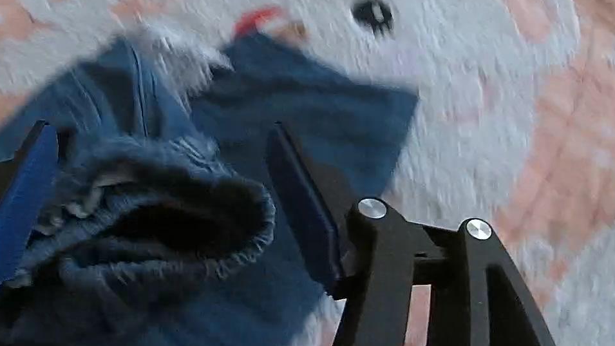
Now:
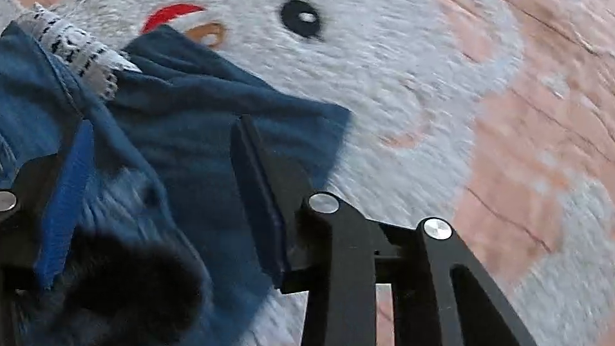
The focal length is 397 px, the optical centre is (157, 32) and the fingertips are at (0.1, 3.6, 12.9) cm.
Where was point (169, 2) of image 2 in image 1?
[253, 9]
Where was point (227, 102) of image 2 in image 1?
[310, 87]
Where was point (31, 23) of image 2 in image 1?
[134, 35]
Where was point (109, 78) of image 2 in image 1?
[206, 74]
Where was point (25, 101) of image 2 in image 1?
[117, 103]
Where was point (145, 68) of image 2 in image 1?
[235, 64]
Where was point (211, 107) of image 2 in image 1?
[296, 92]
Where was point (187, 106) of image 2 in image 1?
[275, 92]
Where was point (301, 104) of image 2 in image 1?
[373, 89]
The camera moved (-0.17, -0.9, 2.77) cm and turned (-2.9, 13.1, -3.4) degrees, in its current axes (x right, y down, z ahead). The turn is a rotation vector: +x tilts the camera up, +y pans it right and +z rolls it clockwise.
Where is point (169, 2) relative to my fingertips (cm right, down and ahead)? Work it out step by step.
In image 1: (253, 9)
Lens distortion: small
Corrected for the turn = (253, 9) rotated by (2.9, -13.1, 3.4) degrees = (162, -7)
Disparity in y = -7 - 2 = -9 px, too small to triangulate
Depth ~ 24.9 cm
Right of the camera = (x - centre x) * depth / focal length = (169 - 157) * 24.9 / 397 = 0.8 cm
Down from the camera = (y - centre y) * depth / focal length = (2 - 32) * 24.9 / 397 = -1.9 cm
From the fingertips = (right, down, depth) - fingertips = (0.8, -1.9, 24.9) - (0.1, 3.6, 12.9) = (0.7, -5.5, 12.0) cm
Would the fingertips close on that exact spot? no
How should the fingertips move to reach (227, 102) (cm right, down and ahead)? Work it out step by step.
In image 1: (310, 87)
Lens distortion: too large to triangulate
Depth ~ 16.5 cm
Right of the camera = (x - centre x) * depth / focal length = (227 - 157) * 16.5 / 397 = 2.9 cm
Down from the camera = (y - centre y) * depth / focal length = (102 - 32) * 16.5 / 397 = 2.9 cm
From the fingertips = (right, down, depth) - fingertips = (2.9, 2.9, 16.5) - (0.1, 3.6, 12.9) = (2.8, -0.7, 3.6) cm
Would the fingertips close on that exact spot? no
